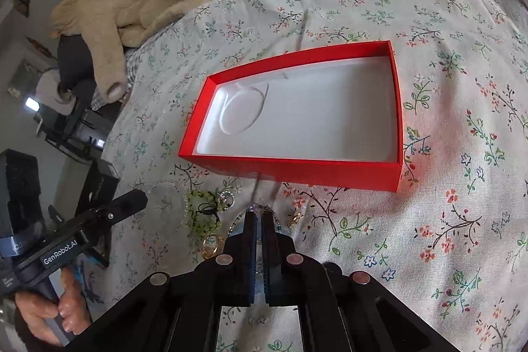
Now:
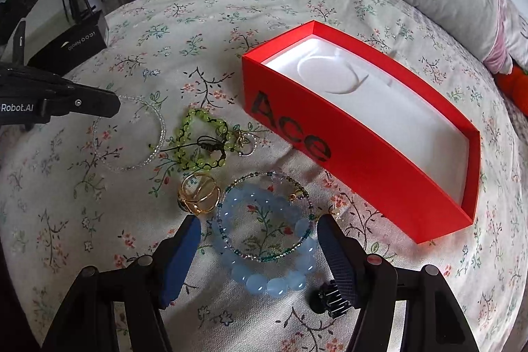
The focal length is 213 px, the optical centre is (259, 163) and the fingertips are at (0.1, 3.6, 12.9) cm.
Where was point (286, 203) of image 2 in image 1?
[266, 224]
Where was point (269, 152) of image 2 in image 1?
[243, 194]
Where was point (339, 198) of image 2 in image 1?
[298, 199]
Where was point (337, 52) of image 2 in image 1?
[239, 85]
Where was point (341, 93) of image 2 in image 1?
[255, 120]
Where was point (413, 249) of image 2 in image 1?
[391, 201]
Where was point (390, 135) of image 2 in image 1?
[301, 131]
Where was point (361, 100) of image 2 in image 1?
[269, 114]
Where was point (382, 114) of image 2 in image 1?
[289, 113]
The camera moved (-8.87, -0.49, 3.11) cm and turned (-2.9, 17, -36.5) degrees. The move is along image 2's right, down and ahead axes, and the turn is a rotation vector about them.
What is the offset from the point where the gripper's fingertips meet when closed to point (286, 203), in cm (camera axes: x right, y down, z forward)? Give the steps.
In image 1: (266, 224)
Lens distortion: small
With the camera's turn undone = (266, 224) rotated by (2.9, -17, 36.5) degrees = (169, 188)
Disparity in x = 169 - 286 = -117 px
Pixels from centre = 169 - 259 = -90 px
Depth = (focal length * move right - pixels from centre * move ahead) / disparity = (213 * (-8.87) - (-90) * 3.11) / (-117) = (-1889.31 - (-279.9)) / (-117) = -1609.41 / (-117) = 13.8 cm
Right of the camera = (x - centre x) * depth / focal length = (286 - 259) * 13.8 / 213 = 1.7 cm
Down from the camera = (y - centre y) * depth / focal length = (203 - 163) * 13.8 / 213 = 2.6 cm
From the fingertips = (right, down, depth) - fingertips = (1.7, 2.6, 13.8) - (0.1, 3.6, 12.9) = (1.6, -1.0, 0.9) cm
Would the fingertips close on that exact spot? maybe
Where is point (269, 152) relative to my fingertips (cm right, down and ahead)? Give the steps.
In image 1: (243, 194)
Lens distortion: small
With the camera's turn undone = (243, 194) rotated by (2.9, -17, 36.5) degrees = (167, 148)
Disparity in x = 167 - 269 = -102 px
Pixels from centre = 167 - 259 = -92 px
Depth = (focal length * move right - pixels from centre * move ahead) / disparity = (213 * (-8.87) - (-92) * 3.11) / (-102) = (-1889.31 - (-286.12)) / (-102) = -1603.19 / (-102) = 15.7 cm
Right of the camera = (x - centre x) * depth / focal length = (269 - 259) * 15.7 / 213 = 0.7 cm
Down from the camera = (y - centre y) * depth / focal length = (152 - 163) * 15.7 / 213 = -0.8 cm
From the fingertips = (right, down, depth) - fingertips = (0.7, -0.8, 15.7) - (0.1, 3.6, 12.9) = (0.6, -4.4, 2.8) cm
Would the fingertips close on that exact spot? no
